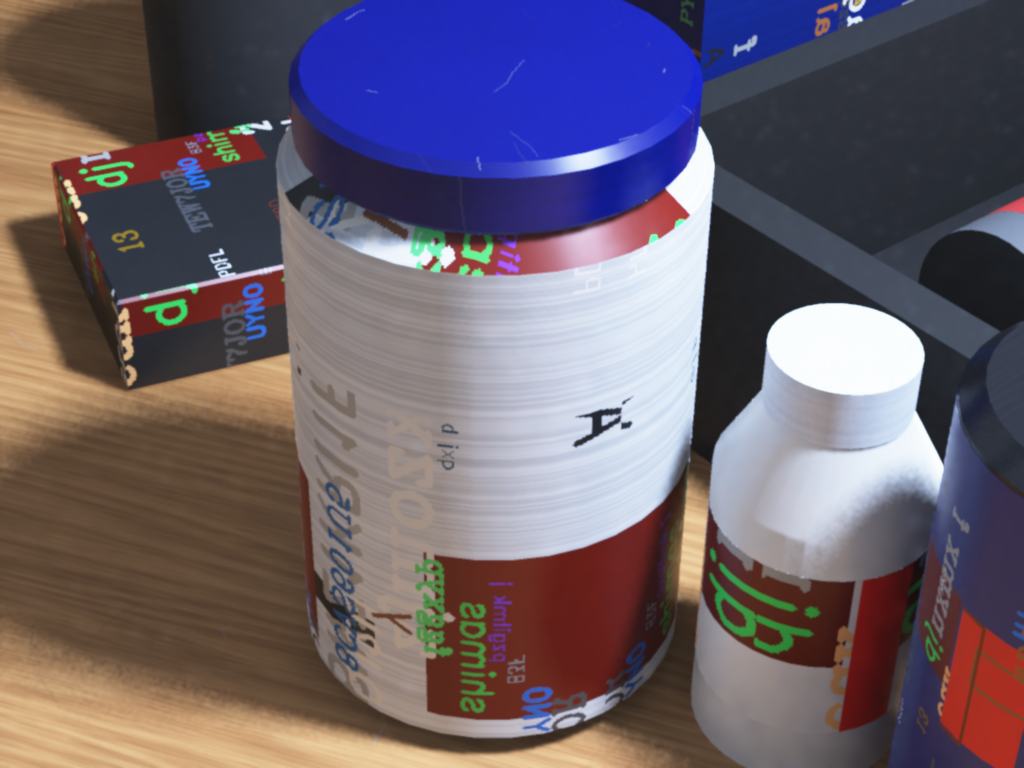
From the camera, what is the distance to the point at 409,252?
0.347 m

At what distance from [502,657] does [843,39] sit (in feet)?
0.715

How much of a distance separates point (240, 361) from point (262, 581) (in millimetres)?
88

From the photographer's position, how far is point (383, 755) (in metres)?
0.419

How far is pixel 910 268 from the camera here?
1.868 feet

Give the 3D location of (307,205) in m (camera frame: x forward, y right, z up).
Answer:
(0.360, -0.038, 0.033)

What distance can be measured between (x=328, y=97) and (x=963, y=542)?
13.8 cm

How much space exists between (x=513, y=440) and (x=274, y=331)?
17.8cm

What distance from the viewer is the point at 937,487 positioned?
0.384 m

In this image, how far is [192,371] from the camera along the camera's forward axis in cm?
52.7

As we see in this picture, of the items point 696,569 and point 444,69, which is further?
point 696,569

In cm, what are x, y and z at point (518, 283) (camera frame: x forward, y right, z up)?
(34.5, 0.1, 1.8)

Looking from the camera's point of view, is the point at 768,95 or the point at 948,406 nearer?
the point at 948,406

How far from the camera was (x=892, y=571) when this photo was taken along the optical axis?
382 millimetres

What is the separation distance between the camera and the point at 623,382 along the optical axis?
36.8 cm

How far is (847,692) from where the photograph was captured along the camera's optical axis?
1.308 feet

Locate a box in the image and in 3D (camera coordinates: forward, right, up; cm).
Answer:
(180,250), at (52.5, -9.0, 3.6)

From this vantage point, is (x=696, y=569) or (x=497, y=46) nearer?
(x=497, y=46)
